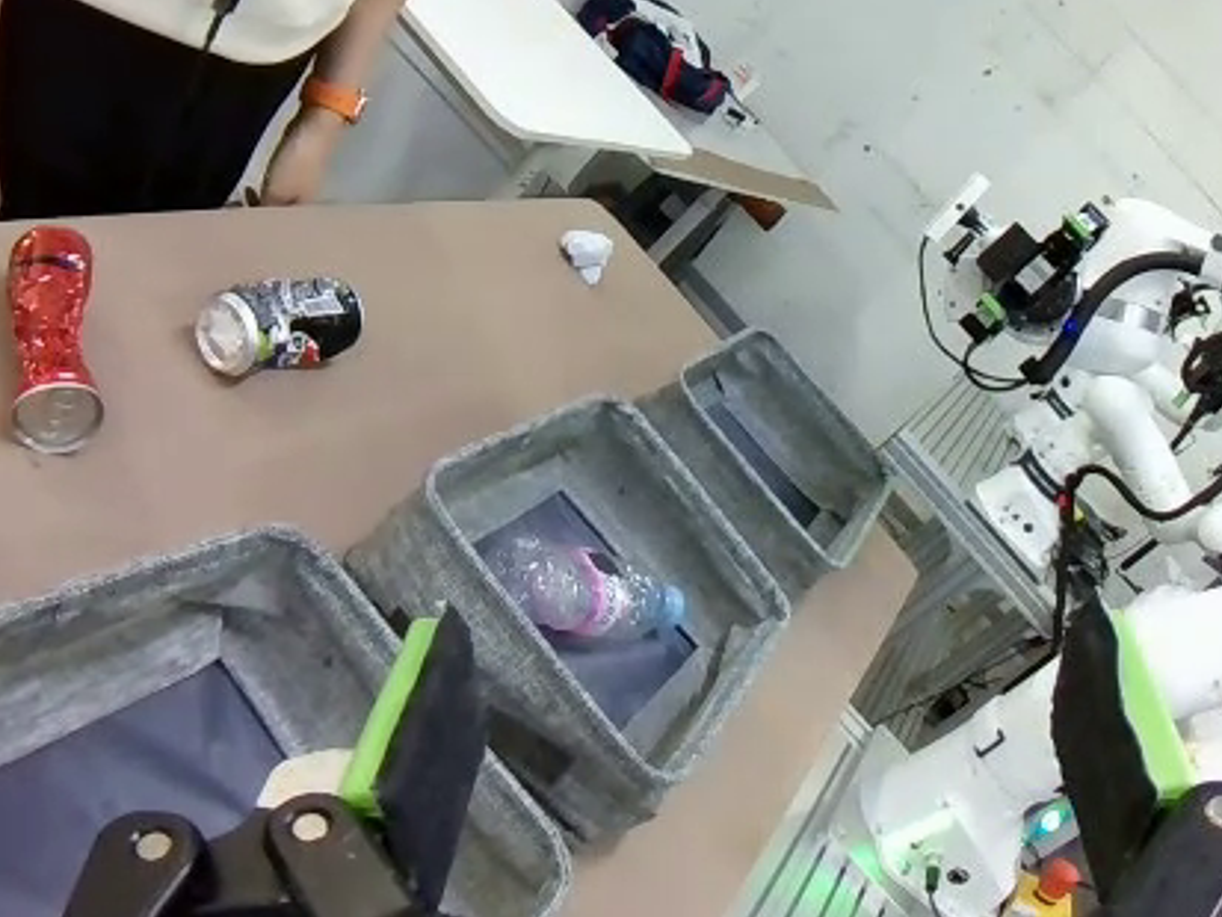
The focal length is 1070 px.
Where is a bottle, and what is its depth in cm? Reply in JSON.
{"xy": [575, 590], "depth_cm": 65.4}
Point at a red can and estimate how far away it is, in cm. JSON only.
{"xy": [51, 264], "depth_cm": 50.9}
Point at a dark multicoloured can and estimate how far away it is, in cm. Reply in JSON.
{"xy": [288, 320], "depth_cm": 65.3}
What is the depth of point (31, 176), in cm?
71.1
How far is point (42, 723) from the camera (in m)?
0.38
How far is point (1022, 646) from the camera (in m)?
2.65
